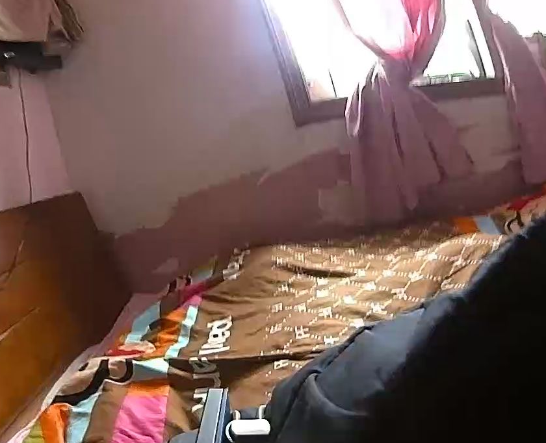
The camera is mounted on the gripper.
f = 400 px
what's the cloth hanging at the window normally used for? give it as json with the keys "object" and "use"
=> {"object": "curtain", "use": "blocking light and giving privacy"}
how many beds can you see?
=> just one
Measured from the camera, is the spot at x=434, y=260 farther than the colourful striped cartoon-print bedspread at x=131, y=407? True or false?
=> True
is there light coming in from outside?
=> yes, bright light is coming in from outside.
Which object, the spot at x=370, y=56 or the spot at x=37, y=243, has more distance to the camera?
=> The spot at x=370, y=56
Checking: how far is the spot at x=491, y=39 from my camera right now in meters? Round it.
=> 1.4m
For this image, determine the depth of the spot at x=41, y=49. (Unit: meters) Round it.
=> 1.3m
